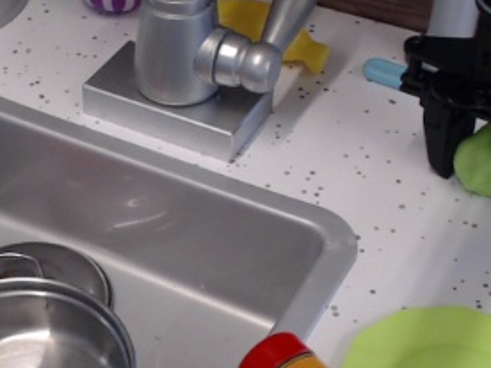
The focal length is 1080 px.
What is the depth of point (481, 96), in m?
0.512
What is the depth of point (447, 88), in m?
0.512
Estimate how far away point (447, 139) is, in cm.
53.0
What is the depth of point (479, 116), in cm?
51.6
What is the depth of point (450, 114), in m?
0.517
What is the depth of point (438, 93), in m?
0.512
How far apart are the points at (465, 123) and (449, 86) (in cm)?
3.7
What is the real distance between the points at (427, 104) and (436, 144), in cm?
2.4
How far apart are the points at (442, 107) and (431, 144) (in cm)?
2.6
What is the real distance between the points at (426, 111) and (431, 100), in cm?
0.8
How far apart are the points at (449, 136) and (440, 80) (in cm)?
3.0
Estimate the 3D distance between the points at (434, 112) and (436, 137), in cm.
1.5
